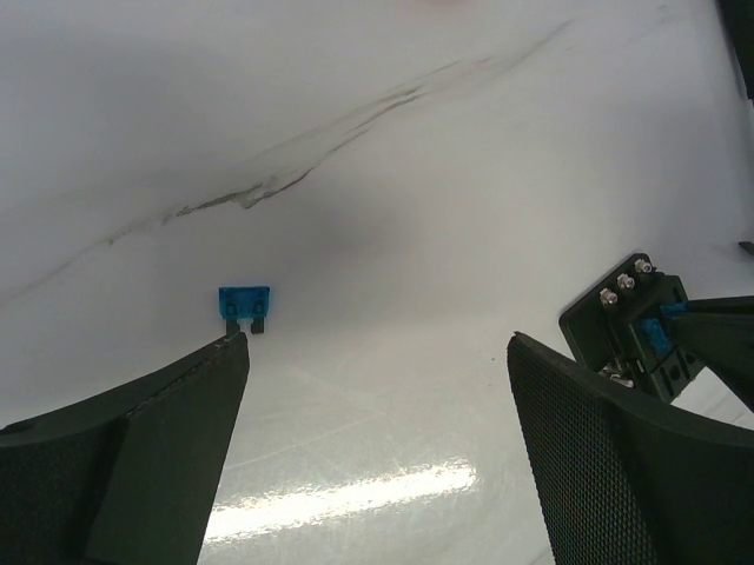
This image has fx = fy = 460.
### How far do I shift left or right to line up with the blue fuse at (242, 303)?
left 4.6 cm

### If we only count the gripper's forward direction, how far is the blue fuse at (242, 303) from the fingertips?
2.6 cm

